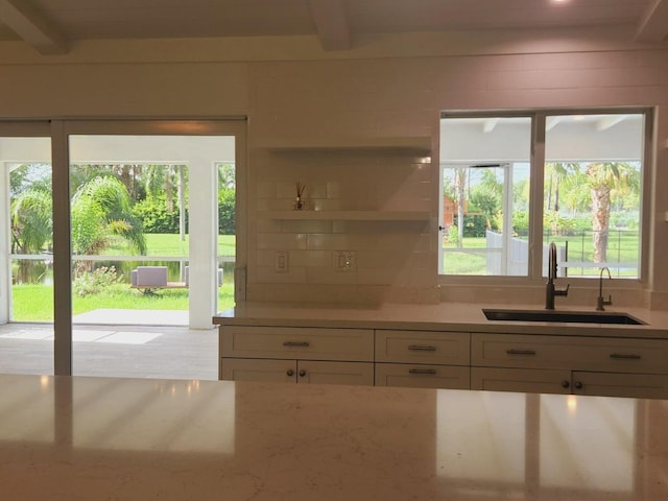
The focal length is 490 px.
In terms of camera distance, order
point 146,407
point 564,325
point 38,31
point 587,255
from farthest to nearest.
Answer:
point 587,255 → point 38,31 → point 564,325 → point 146,407

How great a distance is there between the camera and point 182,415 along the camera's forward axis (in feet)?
3.35

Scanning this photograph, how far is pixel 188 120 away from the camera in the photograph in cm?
301

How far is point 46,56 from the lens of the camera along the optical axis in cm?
296

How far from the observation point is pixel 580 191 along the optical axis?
123 inches

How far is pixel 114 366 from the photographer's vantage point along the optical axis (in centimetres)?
321

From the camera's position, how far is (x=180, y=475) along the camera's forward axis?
2.60 ft

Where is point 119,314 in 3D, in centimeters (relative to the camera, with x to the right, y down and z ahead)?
(-139, 41, 320)

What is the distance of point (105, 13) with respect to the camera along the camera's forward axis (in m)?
2.70

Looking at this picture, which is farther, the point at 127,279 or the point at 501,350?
the point at 127,279

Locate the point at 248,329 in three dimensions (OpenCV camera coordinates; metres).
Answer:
(-0.41, 0.38, 2.39)

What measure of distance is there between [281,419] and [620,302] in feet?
8.23

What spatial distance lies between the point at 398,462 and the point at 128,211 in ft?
8.92

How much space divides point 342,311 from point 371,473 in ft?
5.77

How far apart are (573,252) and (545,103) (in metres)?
1.06

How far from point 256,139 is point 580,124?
7.35 feet

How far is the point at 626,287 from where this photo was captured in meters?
2.87

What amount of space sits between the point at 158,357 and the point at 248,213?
114 cm

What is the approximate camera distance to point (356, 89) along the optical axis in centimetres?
287

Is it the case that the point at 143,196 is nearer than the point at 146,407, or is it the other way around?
the point at 146,407

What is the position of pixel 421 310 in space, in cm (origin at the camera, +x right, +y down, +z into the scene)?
(47, 32, 264)

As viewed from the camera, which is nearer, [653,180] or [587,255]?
[653,180]

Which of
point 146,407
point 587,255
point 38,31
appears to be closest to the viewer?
point 146,407
